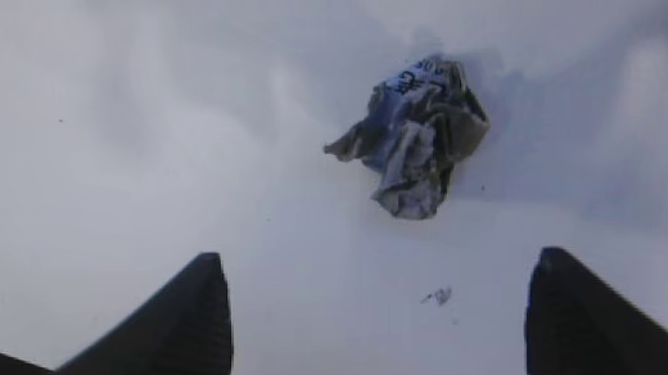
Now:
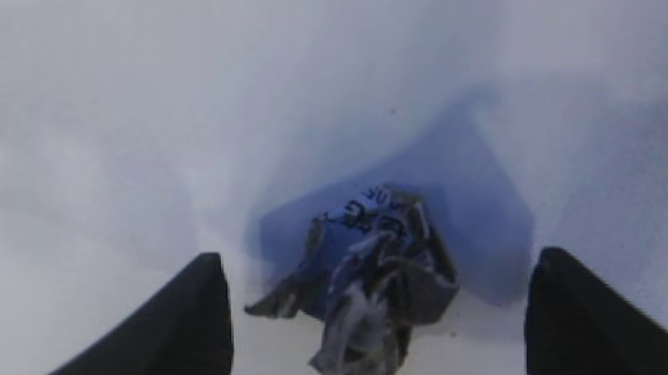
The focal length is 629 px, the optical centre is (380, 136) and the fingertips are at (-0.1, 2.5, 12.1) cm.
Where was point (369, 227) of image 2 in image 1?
[419, 87]
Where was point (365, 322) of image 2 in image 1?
[418, 138]
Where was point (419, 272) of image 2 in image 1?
[458, 114]
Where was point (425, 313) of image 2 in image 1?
[463, 148]
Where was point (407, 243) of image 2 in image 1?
[449, 96]
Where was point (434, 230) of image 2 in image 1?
[470, 90]
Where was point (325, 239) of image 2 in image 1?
[384, 101]
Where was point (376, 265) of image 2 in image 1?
[425, 110]
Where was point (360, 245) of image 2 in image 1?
[412, 94]
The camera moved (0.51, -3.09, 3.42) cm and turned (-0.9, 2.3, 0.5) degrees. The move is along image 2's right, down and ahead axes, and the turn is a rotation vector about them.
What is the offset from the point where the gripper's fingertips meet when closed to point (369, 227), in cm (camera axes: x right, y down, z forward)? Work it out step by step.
In image 1: (419, 87)
Lens distortion: small
Without the rotation = (419, 87) rotated by (0.9, -2.3, -0.5) degrees = (393, 77)
Parallax in y = 77 - 227 = -150 px
Pixels from centre = 77 - 136 = -59 px
Depth = (focal length × move down - pixels from centre × move ahead) / parallax = (629 × (-3.09) - (-59) × 3.42) / (-150) = (-1943.61 - (-201.78)) / (-150) = -1741.83 / (-150) = 11.6 cm
Right of the camera = (x - centre x) × depth / focal length = (369 - 380) × 11.6 / 629 = -0.2 cm
Down from the camera = (y - centre y) × depth / focal length = (227 - 136) × 11.6 / 629 = 1.7 cm
Offset = (right, down, depth) - fingertips = (-0.2, 1.7, 11.6) - (-0.1, 2.5, 12.1) = (-0.1, -0.8, -0.5) cm
Would the fingertips close on that exact spot? yes
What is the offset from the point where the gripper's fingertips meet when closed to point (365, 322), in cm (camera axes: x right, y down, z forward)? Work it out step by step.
In image 1: (418, 138)
Lens distortion: small
Without the rotation = (418, 138) rotated by (0.9, -2.3, -0.5) degrees = (393, 128)
Parallax in y = 128 - 322 = -194 px
Pixels from centre = 128 - 136 = -8 px
Depth = (focal length × move down - pixels from centre × move ahead) / parallax = (629 × (-3.09) - (-8) × 3.42) / (-194) = (-1943.61 - (-27.36)) / (-194) = -1916.25 / (-194) = 9.9 cm
Right of the camera = (x - centre x) × depth / focal length = (365 - 380) × 9.9 / 629 = -0.2 cm
Down from the camera = (y - centre y) × depth / focal length = (322 - 136) × 9.9 / 629 = 2.9 cm
Offset = (right, down, depth) - fingertips = (-0.2, 2.9, 9.9) - (-0.1, 2.5, 12.1) = (-0.1, 0.4, -2.2) cm
Would the fingertips close on that exact spot? yes
